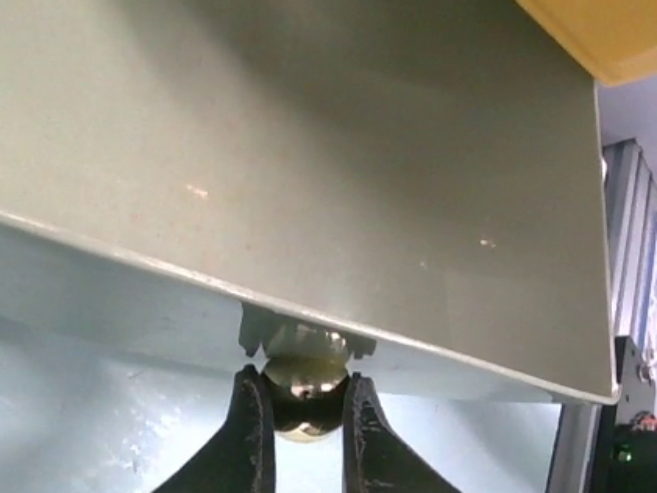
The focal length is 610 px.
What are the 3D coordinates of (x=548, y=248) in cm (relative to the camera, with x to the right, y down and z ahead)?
(7.6, 0.1, 21.2)

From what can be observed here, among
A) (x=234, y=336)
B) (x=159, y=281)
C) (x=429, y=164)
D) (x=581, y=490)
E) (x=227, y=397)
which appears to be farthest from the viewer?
(x=581, y=490)

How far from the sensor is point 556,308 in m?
0.202

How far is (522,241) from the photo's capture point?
0.706ft

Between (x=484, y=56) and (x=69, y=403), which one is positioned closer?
(x=69, y=403)

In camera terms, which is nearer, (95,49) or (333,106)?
(95,49)

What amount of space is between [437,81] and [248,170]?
8.7 centimetres

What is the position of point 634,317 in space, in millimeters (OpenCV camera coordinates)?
(249, 58, 494)

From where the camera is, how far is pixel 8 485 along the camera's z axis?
0.143m

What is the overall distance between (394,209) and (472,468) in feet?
0.486

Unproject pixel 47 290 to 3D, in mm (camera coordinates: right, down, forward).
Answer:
(-49, 8, 106)

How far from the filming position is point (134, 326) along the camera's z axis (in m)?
0.124

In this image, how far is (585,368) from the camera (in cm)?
18.9

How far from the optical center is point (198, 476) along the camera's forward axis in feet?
0.264

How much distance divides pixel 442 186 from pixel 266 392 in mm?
128

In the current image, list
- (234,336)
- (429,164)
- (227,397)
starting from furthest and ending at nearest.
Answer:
(429,164)
(227,397)
(234,336)

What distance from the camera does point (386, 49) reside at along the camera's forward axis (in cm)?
23.3

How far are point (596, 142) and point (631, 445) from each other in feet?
0.844

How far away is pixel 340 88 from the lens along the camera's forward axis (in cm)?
22.3

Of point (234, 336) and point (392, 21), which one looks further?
point (392, 21)

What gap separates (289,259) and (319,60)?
0.076 metres

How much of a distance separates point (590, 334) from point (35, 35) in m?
0.180

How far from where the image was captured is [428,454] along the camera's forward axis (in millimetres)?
267
